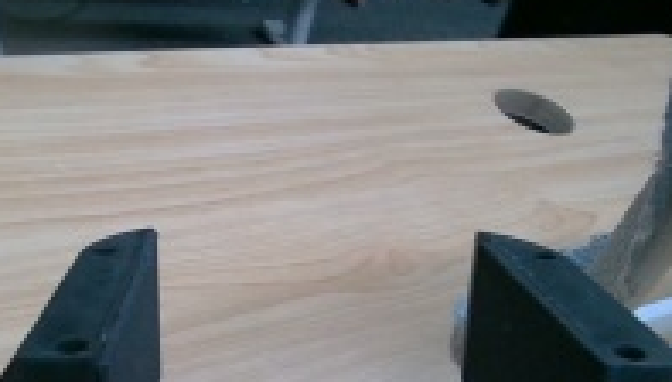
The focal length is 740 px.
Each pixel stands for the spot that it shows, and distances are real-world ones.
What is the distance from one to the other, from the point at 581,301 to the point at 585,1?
1.379m

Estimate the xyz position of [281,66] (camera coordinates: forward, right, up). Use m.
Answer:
(0.419, -0.032, 0.069)

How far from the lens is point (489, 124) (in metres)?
0.433

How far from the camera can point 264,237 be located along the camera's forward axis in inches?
11.71

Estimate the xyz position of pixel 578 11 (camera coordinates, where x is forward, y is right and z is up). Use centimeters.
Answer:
(137.9, 41.4, 30.8)

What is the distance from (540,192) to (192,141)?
0.177m

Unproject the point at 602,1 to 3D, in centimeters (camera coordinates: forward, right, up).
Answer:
(134.0, 44.1, 31.6)

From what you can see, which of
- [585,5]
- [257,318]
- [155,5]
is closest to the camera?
[257,318]

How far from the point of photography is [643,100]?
1.703ft

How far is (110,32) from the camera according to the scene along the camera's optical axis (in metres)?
1.698

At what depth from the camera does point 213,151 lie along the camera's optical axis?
13.20 inches

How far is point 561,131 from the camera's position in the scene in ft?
1.474

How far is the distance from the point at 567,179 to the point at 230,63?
189mm

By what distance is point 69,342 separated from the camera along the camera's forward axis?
74 millimetres

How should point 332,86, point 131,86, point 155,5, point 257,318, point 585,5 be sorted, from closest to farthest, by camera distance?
1. point 257,318
2. point 131,86
3. point 332,86
4. point 585,5
5. point 155,5

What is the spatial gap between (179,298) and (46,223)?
0.198ft

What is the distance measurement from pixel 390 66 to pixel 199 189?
0.608ft

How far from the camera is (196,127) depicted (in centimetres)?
34.6

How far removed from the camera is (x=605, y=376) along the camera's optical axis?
2.98 inches

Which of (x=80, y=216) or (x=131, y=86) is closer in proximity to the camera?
(x=80, y=216)

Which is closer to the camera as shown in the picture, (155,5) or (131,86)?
(131,86)

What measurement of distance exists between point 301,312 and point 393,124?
16.0 centimetres

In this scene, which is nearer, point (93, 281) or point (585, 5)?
point (93, 281)
